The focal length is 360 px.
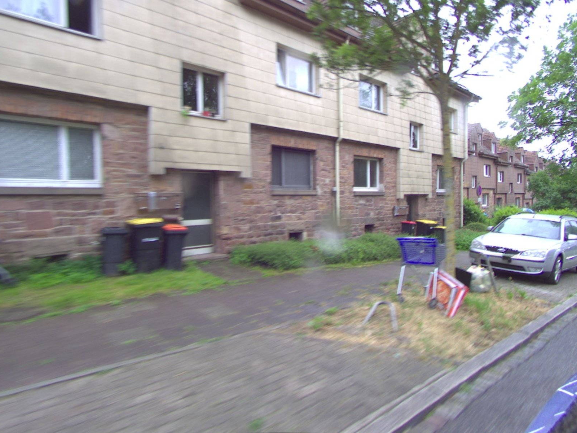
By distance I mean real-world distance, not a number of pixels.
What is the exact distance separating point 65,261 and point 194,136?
11.5ft

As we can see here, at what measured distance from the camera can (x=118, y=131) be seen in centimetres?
704

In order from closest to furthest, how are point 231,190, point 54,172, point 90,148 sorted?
point 54,172 < point 90,148 < point 231,190

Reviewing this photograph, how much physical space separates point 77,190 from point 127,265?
1605 mm

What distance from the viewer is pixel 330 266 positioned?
28.1 ft

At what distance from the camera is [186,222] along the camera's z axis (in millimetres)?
8302

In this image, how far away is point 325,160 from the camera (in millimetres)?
11124

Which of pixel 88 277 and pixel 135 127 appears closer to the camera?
pixel 88 277

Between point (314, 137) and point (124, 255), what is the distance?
20.4 feet

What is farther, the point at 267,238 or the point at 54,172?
the point at 267,238

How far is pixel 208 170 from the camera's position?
8.63 metres

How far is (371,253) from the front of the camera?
10037 millimetres

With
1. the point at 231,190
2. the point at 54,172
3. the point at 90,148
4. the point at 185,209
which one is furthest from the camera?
the point at 231,190

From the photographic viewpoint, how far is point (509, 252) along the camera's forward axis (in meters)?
7.83

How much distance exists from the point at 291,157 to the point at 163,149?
406 cm

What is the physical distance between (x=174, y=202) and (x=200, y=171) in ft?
3.81

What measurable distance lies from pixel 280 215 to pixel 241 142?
2270mm

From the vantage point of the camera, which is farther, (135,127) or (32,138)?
(135,127)

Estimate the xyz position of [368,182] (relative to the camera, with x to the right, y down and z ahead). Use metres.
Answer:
(2.88, -1.19, 12.99)

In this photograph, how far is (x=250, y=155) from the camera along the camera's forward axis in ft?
29.8

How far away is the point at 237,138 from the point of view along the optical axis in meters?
8.71

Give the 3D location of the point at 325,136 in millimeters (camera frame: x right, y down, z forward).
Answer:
(1150, -2371, 11057)

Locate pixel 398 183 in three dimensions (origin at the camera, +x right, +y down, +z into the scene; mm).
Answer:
(4212, -1208, 13841)
